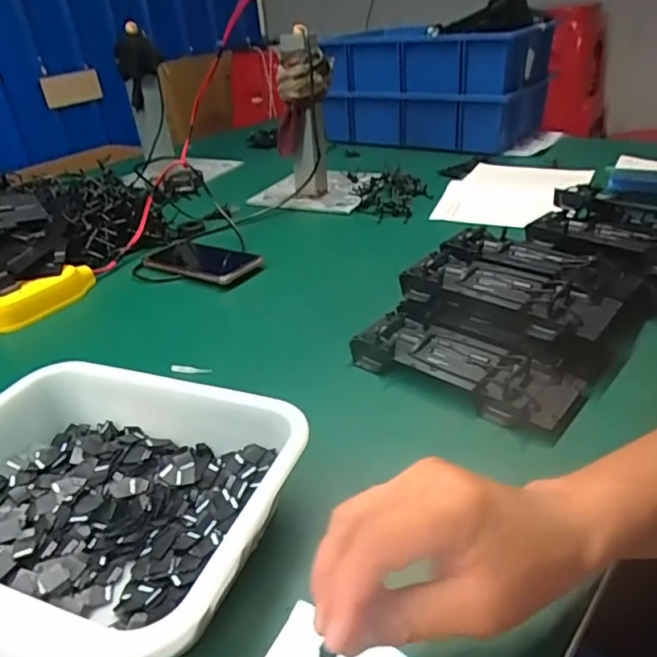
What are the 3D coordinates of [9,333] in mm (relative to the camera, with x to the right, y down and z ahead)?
(-380, 6, 666)

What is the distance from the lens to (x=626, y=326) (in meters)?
0.544

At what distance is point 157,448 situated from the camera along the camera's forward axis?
0.423 m

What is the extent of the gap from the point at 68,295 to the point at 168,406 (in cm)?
36.5

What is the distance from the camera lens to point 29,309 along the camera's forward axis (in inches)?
26.53

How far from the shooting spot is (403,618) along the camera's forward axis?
23.0cm

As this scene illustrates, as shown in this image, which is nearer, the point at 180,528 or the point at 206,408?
the point at 180,528

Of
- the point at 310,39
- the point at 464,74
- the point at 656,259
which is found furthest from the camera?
the point at 464,74

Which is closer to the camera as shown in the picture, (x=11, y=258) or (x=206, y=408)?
(x=206, y=408)

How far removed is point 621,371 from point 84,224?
0.701m

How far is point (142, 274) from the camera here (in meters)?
0.743

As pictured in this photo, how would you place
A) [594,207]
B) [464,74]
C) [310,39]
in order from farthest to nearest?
[464,74], [310,39], [594,207]

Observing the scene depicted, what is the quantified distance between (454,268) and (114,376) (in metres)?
0.336

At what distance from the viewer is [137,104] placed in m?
1.043

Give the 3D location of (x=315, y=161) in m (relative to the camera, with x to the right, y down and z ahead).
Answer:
(-0.022, -0.273, 0.913)

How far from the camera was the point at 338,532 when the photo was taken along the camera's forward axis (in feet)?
0.796

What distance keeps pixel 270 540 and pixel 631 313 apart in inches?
16.11

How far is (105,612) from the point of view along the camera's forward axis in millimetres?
332

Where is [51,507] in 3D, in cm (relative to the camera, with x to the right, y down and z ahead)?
(-18.9, 12.2, 38.1)

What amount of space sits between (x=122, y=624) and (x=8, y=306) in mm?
465

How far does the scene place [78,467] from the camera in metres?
0.410

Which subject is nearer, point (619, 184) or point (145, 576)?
point (145, 576)

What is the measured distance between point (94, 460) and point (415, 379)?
26.3 cm
